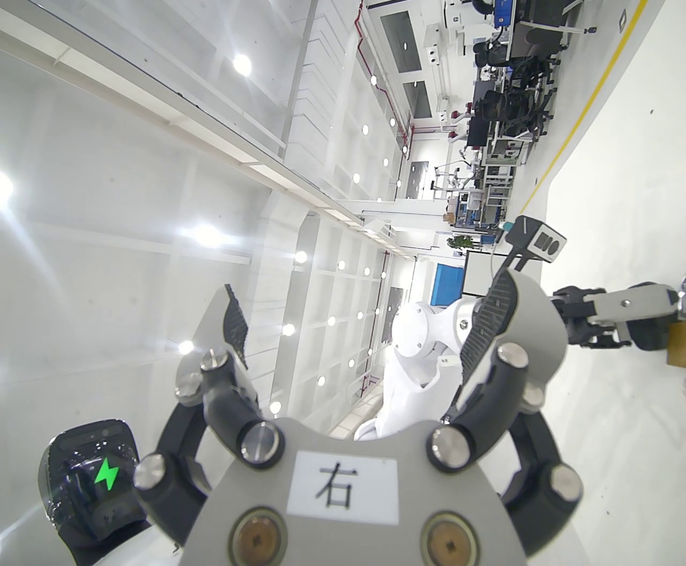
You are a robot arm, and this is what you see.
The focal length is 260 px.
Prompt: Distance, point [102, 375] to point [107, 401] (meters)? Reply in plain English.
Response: The distance from point [102, 375] to point [107, 401] is 0.393 m.

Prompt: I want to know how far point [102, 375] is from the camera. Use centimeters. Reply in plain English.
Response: From the viewpoint of this photo, point [102, 375] is 300.2 cm away.

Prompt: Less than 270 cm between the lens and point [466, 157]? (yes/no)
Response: No.

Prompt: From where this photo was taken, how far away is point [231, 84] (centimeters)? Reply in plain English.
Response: The distance between the lens and point [231, 84] is 348.3 cm.

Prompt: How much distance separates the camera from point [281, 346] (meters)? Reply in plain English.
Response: Seen from the camera, point [281, 346] lies at a depth of 4.750 m.

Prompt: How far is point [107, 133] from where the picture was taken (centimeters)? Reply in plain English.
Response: Along the camera's viewing axis, point [107, 133] is 263.3 cm out.

